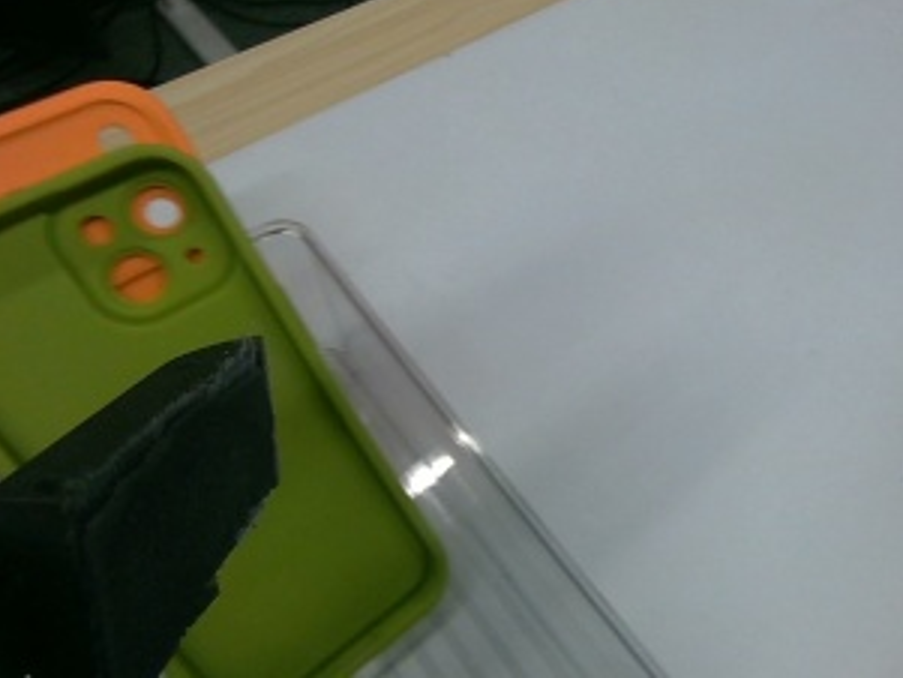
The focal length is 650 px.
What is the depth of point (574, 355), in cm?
26.1
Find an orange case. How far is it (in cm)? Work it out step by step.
Position in the image: (22, 145)
Opposite edges: (29, 105), (47, 174)
Size in pixels = sqrt((47 - 29)**2 + (174 - 105)**2) = 71 px
True size ~ 1.7 cm
Distance from the camera = focal length * true size / size in pixels = 650 * 1.7 / 71 = 15.6 cm
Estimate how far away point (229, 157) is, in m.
0.308
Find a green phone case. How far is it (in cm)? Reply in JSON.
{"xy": [40, 319], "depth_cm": 15.5}
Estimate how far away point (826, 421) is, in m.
0.250
